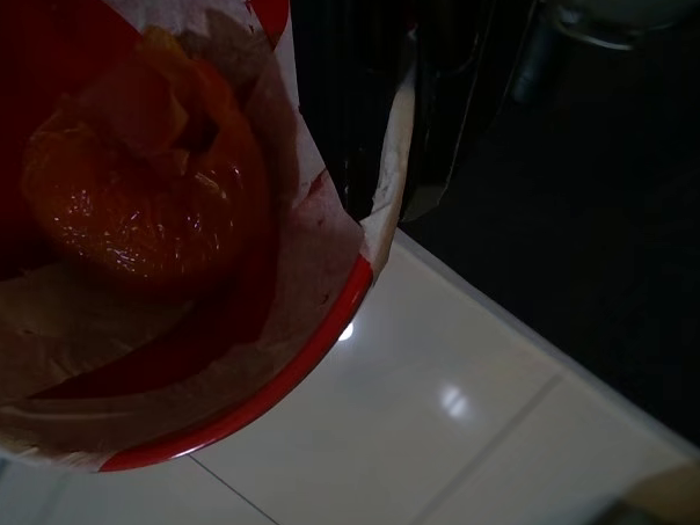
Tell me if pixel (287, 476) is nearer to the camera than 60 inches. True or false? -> True.
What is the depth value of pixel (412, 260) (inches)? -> It's roughly 27.6 inches from the lens.
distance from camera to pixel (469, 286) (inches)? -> It's 27.2 inches away.
